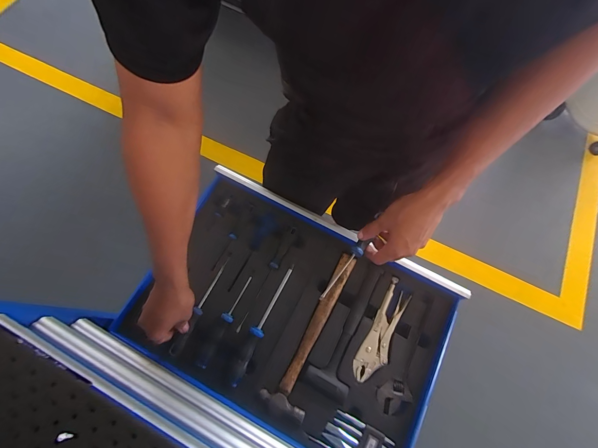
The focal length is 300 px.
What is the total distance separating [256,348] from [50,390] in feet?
1.163

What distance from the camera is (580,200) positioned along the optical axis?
4.677 feet

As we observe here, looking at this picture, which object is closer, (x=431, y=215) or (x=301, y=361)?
(x=431, y=215)

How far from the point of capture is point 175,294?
1.548 feet

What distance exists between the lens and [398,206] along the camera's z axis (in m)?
0.438

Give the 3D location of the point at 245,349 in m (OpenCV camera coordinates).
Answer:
(-0.104, 0.245, 0.584)

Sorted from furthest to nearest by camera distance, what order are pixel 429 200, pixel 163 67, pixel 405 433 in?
1. pixel 405 433
2. pixel 429 200
3. pixel 163 67

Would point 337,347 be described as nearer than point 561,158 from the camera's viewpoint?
Yes

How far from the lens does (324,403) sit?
564 mm

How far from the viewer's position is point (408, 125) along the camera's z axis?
385 millimetres

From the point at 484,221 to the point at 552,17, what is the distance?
164.1cm

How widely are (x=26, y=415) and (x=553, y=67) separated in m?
0.607

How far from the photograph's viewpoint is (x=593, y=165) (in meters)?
1.448

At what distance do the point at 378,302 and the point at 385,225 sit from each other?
0.236 meters

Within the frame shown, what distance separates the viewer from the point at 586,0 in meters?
0.206

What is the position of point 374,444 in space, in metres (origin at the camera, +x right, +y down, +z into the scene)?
(0.137, 0.403, 0.545)

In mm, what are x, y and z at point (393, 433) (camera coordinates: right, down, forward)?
(173, 385, 549)

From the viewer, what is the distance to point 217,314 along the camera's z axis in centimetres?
60.2

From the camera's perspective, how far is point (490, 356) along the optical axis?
1.865 metres

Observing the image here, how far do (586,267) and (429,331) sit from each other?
1232 millimetres

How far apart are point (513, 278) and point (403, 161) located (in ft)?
4.355

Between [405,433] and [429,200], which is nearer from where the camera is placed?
[429,200]

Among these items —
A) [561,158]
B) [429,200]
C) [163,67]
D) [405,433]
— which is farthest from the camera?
[561,158]
